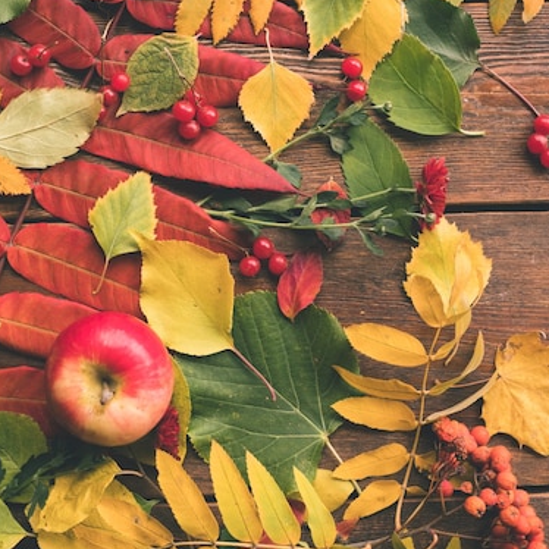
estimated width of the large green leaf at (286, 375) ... 9.6 centimetres
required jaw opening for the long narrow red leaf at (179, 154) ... 3.4 centimetres
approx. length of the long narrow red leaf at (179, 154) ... 11.4 centimetres
